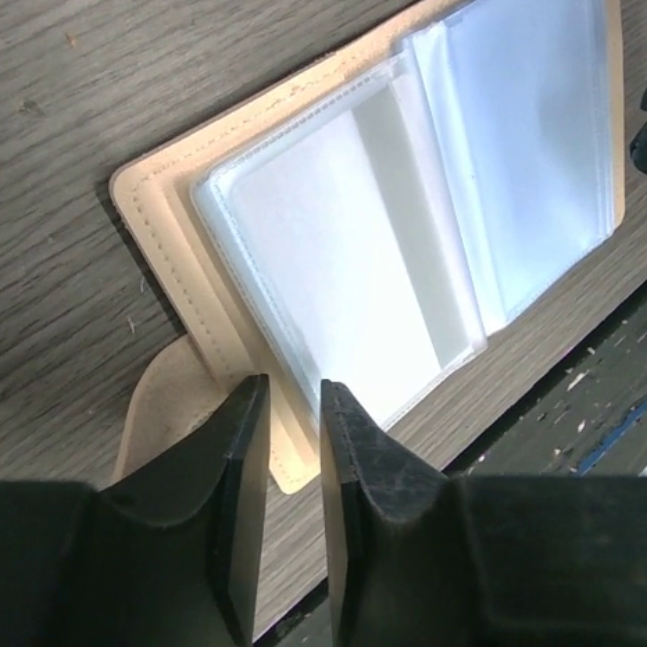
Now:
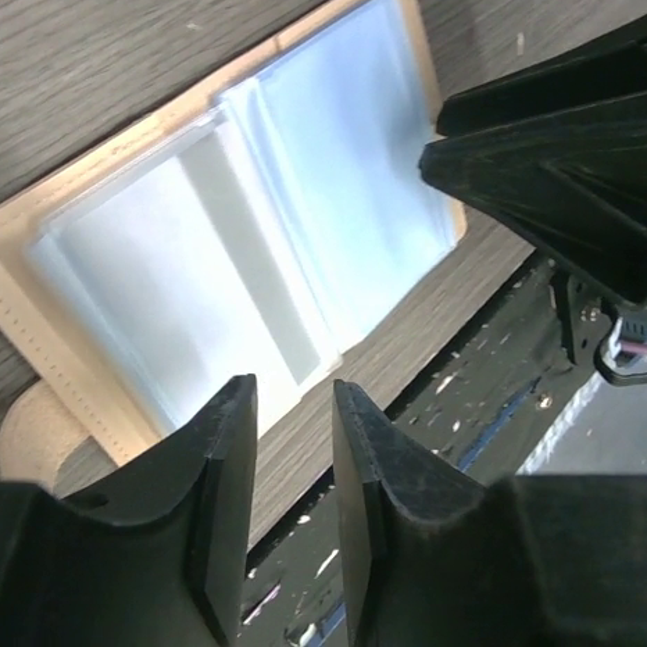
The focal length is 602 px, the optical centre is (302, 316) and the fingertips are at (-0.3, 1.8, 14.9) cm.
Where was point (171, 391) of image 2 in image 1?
[314, 363]
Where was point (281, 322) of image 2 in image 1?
[433, 299]
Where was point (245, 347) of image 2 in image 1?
[393, 323]
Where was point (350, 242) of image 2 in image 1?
[510, 218]
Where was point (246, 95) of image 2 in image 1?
[431, 42]
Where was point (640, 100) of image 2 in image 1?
out of view
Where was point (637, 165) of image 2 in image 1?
out of view
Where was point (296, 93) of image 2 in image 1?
[480, 46]
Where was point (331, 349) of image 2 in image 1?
[478, 332]
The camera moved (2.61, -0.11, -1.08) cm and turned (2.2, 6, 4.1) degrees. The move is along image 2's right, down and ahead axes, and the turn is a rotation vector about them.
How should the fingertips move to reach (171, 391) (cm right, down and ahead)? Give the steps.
Match in image 1: (314, 363)
Lens distortion: small
Corrected for the turn = (314, 363) rotated by (-2.2, -6, -4.1) degrees = (255, 388)
Disparity in x = 255 - 171 = 84 px
Pixels from centre = 255 - 302 = -47 px
Depth = (focal length × move right - pixels from centre × move ahead) / disparity = (602 × 2.61 - (-47) × (-1.08)) / 84 = (1571.22 - 50.76) / 84 = 1520.46 / 84 = 18.1 cm
Right of the camera = (x - centre x) × depth / focal length = (171 - 302) × 18.1 / 602 = -3.9 cm
Down from the camera = (y - centre y) × depth / focal length = (391 - 316) × 18.1 / 602 = 2.3 cm
From the fingertips = (right, down, depth) - fingertips = (-3.9, 2.3, 18.1) - (-0.3, 1.8, 14.9) = (-3.6, 0.5, 3.2) cm
Would the fingertips close on that exact spot? no
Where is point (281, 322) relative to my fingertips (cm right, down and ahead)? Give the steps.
Match in image 1: (433, 299)
Lens distortion: small
Corrected for the turn = (433, 299) rotated by (-2.2, -6, -4.1) degrees = (368, 315)
Disparity in x = 368 - 281 = 87 px
Pixels from centre = 368 - 302 = 66 px
Depth = (focal length × move right - pixels from centre × move ahead) / disparity = (602 × 2.61 - 66 × (-1.08)) / 87 = (1571.22 - (-71.28)) / 87 = 1642.5 / 87 = 18.9 cm
Right of the camera = (x - centre x) × depth / focal length = (281 - 302) × 18.9 / 602 = -0.7 cm
Down from the camera = (y - centre y) × depth / focal length = (322 - 316) × 18.9 / 602 = 0.2 cm
From the fingertips = (right, down, depth) - fingertips = (-0.7, 0.2, 18.9) - (-0.3, 1.8, 14.9) = (-0.4, -1.6, 4.0) cm
Would the fingertips close on that exact spot? no
